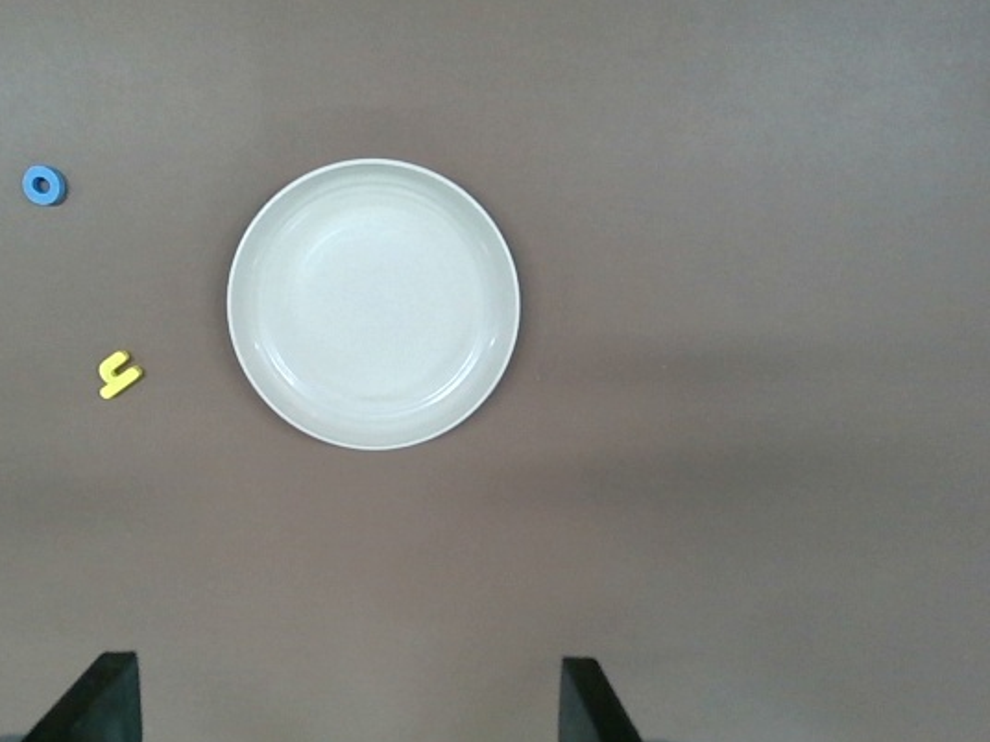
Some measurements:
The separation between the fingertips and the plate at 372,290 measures 36.8 cm.
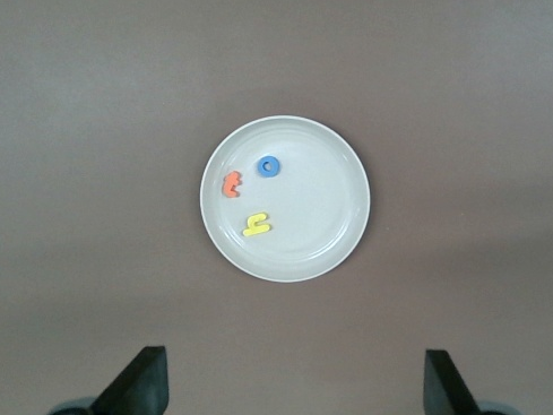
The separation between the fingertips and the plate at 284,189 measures 37.6 cm.
